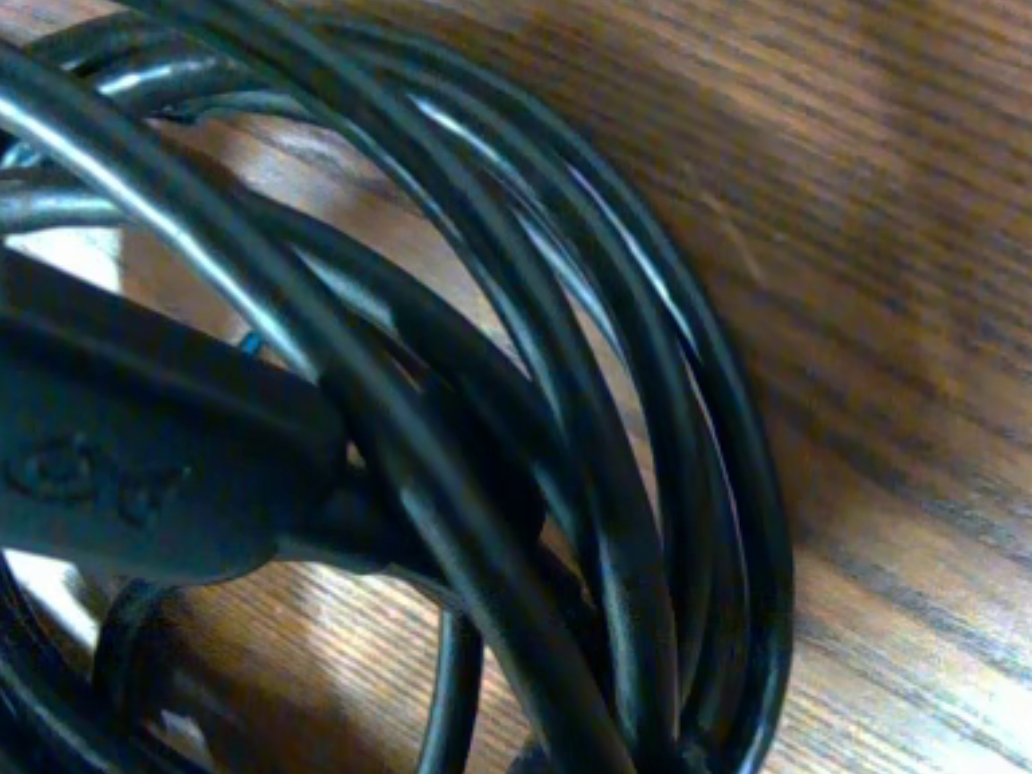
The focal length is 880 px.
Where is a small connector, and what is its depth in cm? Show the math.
Location: (71, 431)
Opposite edges: (27, 548), (82, 282)
Apparent size = √((82 - 27)² + (548 - 282)²) = 272 px
Physical size ≈ 2.2 cm
Distance from the camera = focal length × physical size / apparent size = 880 × 2.2 / 272 = 7.1 cm
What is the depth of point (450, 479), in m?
0.076
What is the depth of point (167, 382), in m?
0.068
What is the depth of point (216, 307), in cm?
11.9
